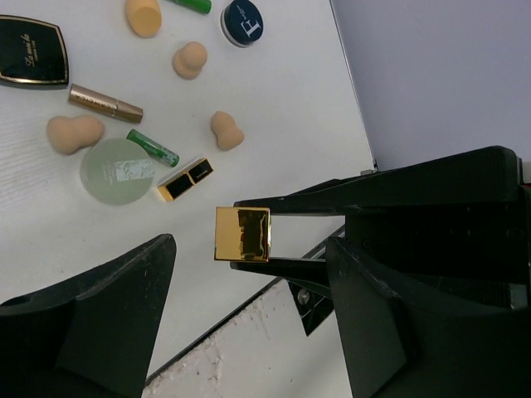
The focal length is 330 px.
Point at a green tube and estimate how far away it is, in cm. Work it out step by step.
Pixel: (153, 148)
Opposite edges: (128, 133), (177, 163)
Apparent size = √((177 − 128)² + (163 − 133)²) = 57 px
True size ≈ 6.8 cm
Depth = focal length × true size ÷ apparent size = 330 × 6.8 ÷ 57 = 39.4 cm
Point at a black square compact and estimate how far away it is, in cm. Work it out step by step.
Pixel: (28, 52)
Opposite edges: (34, 20), (34, 84)
Apparent size = 84 − 20 = 64 px
True size ≈ 6.5 cm
Depth = focal length × true size ÷ apparent size = 330 × 6.5 ÷ 64 = 33.5 cm
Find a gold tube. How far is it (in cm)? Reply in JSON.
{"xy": [106, 102], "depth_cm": 36.7}
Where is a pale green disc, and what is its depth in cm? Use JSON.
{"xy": [117, 170], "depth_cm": 36.4}
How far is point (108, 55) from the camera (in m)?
0.384
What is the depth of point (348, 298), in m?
0.112
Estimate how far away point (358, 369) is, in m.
0.102
